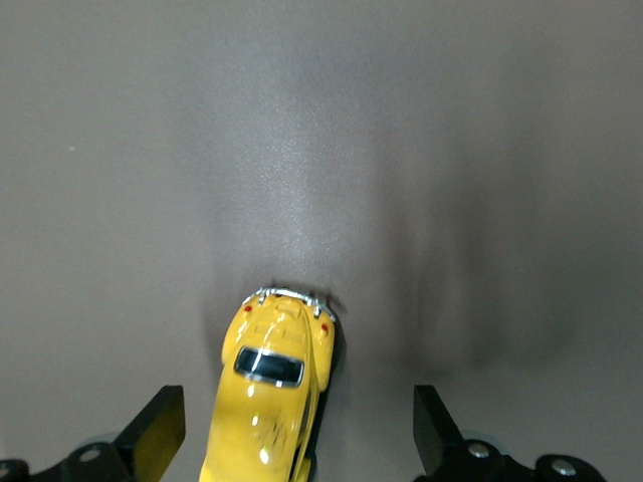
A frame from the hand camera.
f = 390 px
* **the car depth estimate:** 5.5 inches
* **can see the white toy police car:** 0
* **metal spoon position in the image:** Not visible
